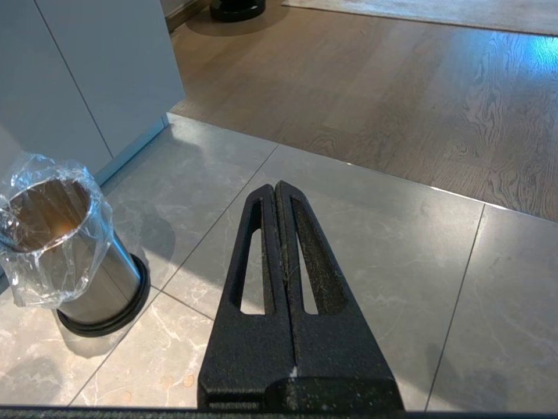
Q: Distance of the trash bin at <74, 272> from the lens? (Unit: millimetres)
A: 648
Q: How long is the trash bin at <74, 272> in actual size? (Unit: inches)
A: 15.6
